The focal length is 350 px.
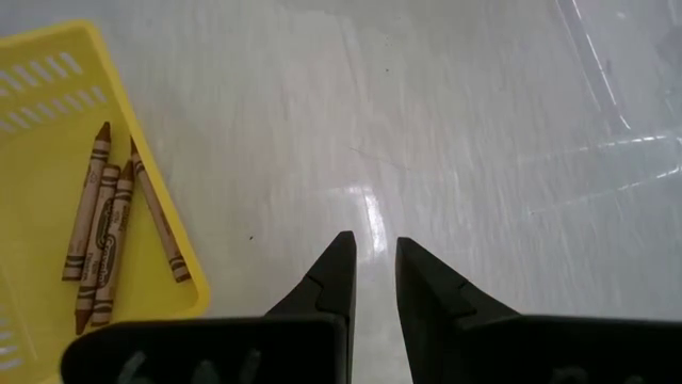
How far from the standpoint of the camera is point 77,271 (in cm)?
18.3

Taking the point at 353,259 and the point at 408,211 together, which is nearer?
the point at 353,259

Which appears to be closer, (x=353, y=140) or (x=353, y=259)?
(x=353, y=259)

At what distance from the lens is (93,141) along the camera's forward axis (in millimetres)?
206

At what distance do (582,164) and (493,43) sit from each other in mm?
119

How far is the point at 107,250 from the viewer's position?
187 millimetres

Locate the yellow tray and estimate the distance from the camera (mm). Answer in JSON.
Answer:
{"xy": [65, 85], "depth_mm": 186}

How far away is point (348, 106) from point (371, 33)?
0.212 ft

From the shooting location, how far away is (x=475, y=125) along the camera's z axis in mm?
259

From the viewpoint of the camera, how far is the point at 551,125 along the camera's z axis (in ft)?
0.887

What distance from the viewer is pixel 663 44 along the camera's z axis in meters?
0.312

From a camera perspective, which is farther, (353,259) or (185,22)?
(185,22)

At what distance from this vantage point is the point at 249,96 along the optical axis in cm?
23.4

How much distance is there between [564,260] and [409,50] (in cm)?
19.1

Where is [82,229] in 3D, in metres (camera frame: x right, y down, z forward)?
(-0.146, 0.020, 0.188)

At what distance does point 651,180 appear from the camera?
274 millimetres

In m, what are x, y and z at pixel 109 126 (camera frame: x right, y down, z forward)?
(-0.145, -0.041, 0.207)

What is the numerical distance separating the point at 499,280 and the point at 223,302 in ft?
0.582
